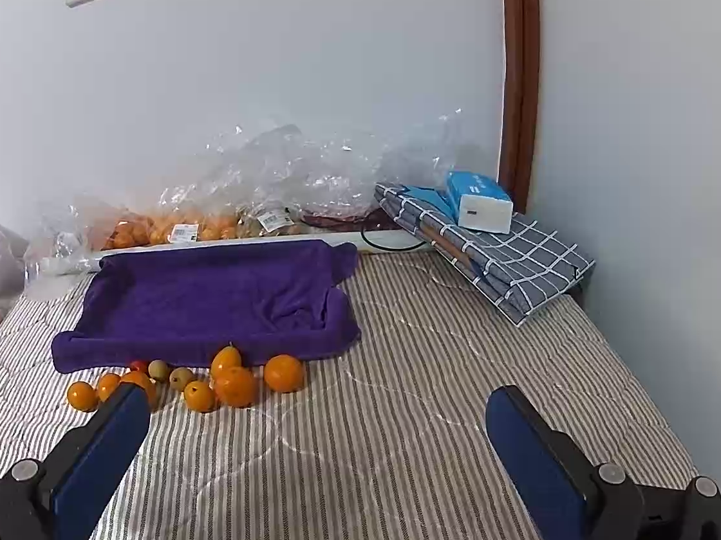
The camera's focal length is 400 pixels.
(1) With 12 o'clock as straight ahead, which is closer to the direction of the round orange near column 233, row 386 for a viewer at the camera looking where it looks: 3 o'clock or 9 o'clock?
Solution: 9 o'clock.
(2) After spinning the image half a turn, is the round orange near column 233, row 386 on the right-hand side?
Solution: Yes.
